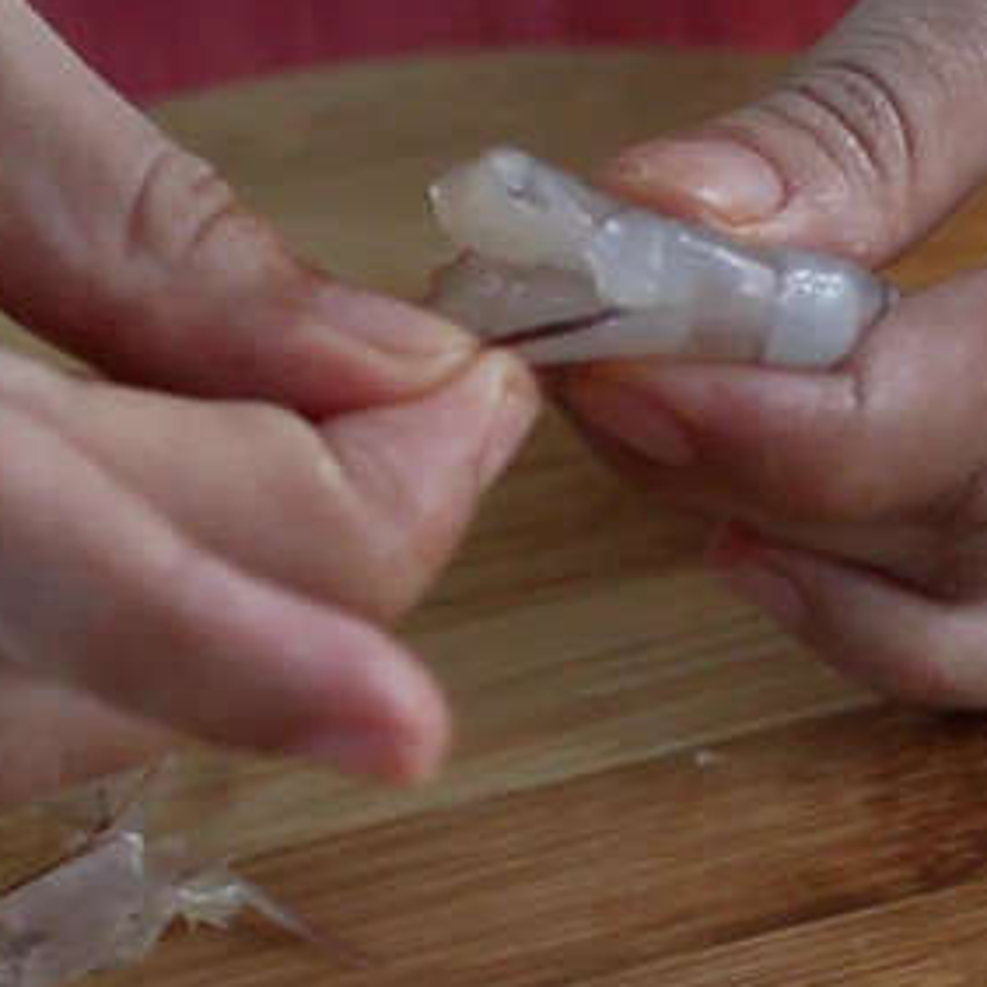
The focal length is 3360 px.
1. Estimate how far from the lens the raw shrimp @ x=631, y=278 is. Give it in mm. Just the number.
264
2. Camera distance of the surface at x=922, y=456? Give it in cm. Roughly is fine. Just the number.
28
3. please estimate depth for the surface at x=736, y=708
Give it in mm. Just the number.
322
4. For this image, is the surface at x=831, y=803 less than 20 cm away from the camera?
No.
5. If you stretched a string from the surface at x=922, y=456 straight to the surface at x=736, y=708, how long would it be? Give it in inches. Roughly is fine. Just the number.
2
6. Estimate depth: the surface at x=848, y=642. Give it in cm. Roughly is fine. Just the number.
31
